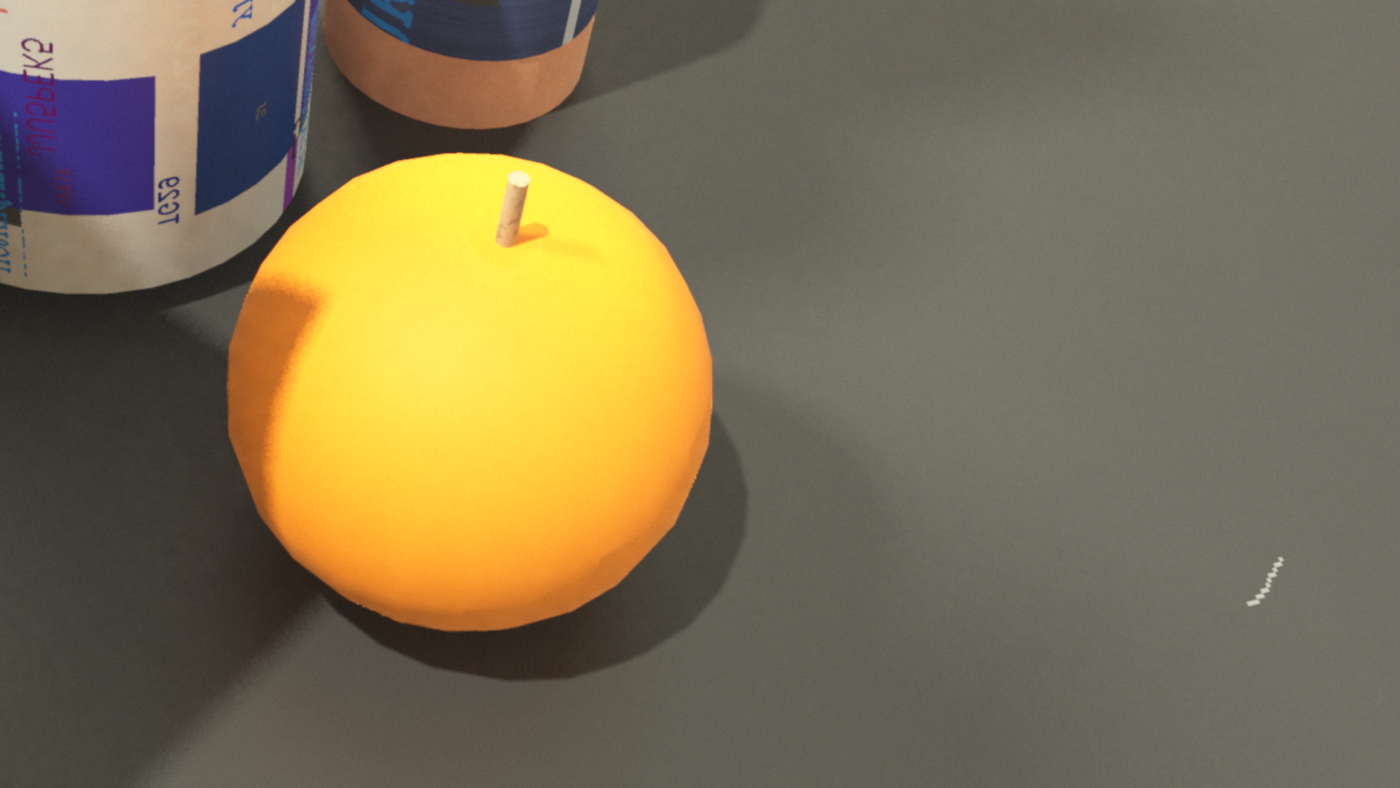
Weighing point x=99, y=160 against point x=349, y=339 for camera distance, the nearer is point x=349, y=339.
Point x=205, y=231 appears at a camera distance of 27 cm.
Along the camera's viewing axis, point x=578, y=171 is 31 cm out.
Of point x=1081, y=350 and point x=365, y=203, the shallower in depth is point x=365, y=203.
